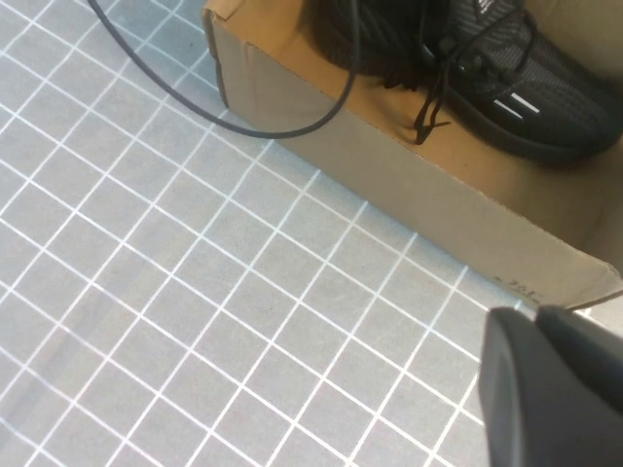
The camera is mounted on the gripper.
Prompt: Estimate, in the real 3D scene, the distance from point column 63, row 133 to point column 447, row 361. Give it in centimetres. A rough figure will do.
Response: Roughly 37 centimetres.

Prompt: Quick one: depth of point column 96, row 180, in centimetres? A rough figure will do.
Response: About 49 centimetres.

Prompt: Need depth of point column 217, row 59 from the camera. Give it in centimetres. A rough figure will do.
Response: I'd estimate 43 centimetres.

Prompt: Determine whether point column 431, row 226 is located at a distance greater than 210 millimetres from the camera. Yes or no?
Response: yes

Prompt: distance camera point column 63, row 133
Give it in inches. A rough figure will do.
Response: Depth: 20 inches.

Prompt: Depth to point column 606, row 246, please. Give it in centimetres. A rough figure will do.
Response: Approximately 43 centimetres.

